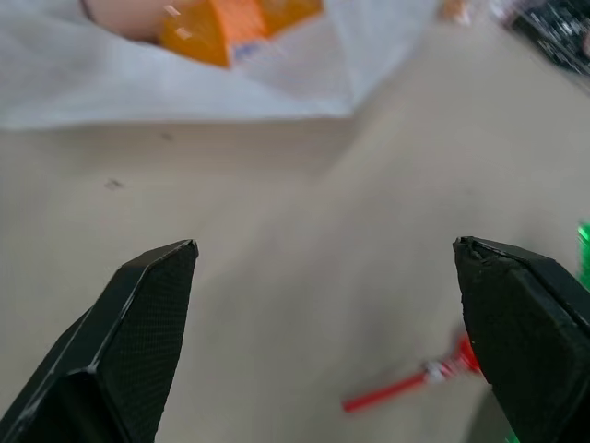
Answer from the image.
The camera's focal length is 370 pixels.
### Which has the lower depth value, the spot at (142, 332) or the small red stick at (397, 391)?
spot at (142, 332)

